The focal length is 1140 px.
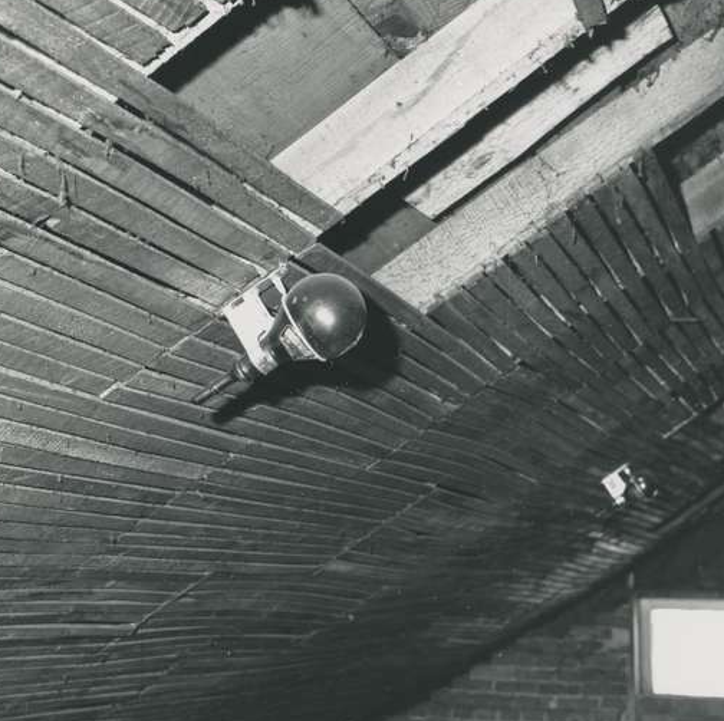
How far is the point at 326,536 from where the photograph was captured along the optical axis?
3.38 metres

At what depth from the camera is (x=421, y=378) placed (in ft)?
8.78

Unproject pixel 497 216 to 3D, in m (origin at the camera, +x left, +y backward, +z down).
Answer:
(-0.30, -2.51, -0.32)

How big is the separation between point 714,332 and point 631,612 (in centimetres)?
405

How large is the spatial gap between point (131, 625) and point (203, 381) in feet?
4.47

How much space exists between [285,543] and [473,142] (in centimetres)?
141

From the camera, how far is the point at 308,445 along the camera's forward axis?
8.84 feet

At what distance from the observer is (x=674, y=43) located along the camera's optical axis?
2.39 m

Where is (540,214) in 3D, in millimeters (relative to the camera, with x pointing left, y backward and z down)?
(-394, -2535, -322)

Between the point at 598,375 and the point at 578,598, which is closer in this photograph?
the point at 598,375

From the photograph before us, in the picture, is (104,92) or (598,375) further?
(598,375)

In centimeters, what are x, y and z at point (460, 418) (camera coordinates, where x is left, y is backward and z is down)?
(-26, -303, 15)

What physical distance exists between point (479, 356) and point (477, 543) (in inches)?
71.0

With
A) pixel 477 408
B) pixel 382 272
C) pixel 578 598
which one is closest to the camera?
pixel 382 272

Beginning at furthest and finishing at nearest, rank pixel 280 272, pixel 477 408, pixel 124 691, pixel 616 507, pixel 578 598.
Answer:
pixel 578 598 → pixel 616 507 → pixel 124 691 → pixel 477 408 → pixel 280 272

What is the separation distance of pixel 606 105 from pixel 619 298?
2.16 feet

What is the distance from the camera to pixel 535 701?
24.0 ft

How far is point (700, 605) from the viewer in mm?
7306

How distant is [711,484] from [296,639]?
121 inches

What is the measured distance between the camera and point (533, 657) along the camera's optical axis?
7.36 m

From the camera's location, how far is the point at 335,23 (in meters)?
1.84

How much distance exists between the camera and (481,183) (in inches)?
93.1
